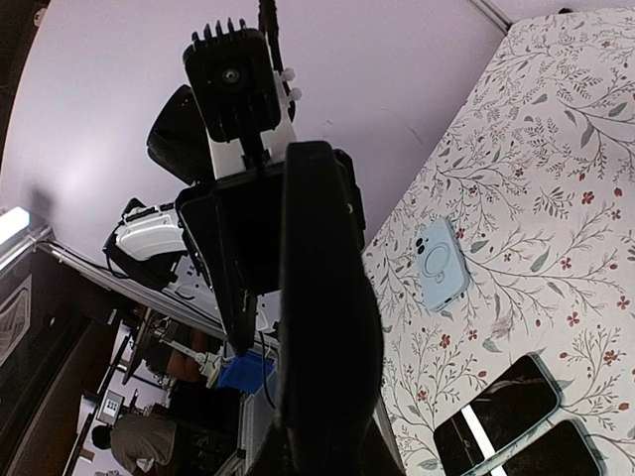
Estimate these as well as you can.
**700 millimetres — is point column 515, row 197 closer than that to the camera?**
Yes.

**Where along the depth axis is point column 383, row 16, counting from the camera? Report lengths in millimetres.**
I'd say 593 millimetres.

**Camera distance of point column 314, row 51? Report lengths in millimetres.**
The depth is 613 millimetres.

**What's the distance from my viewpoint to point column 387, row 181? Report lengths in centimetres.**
Close to 74.8 centimetres.

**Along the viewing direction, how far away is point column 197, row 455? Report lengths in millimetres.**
Maybe 2974 millimetres.

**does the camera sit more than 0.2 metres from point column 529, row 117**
Yes.

